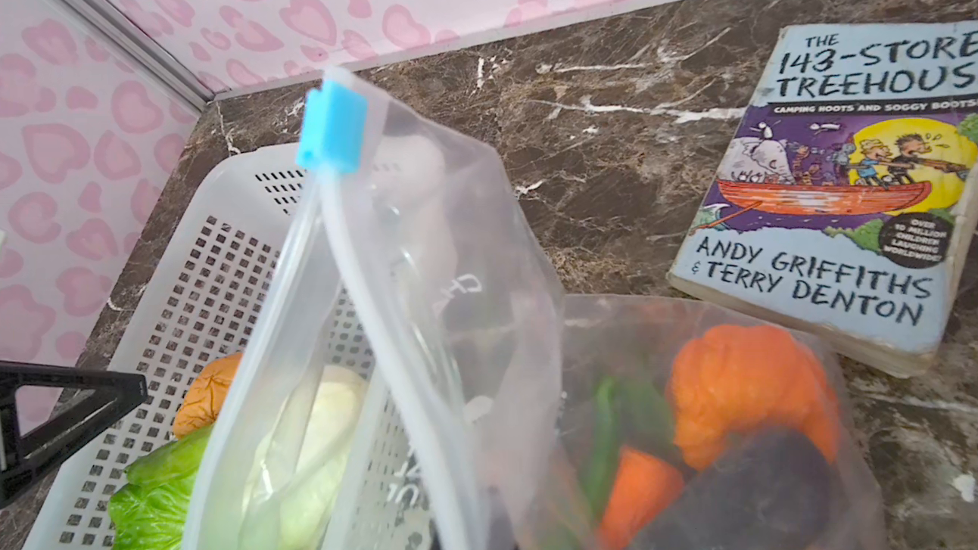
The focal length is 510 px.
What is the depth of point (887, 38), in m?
0.321
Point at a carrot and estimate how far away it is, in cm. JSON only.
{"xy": [649, 480], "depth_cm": 23.9}
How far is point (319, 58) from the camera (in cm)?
68.2
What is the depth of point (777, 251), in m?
0.297
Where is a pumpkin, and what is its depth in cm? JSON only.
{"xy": [749, 382], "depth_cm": 24.4}
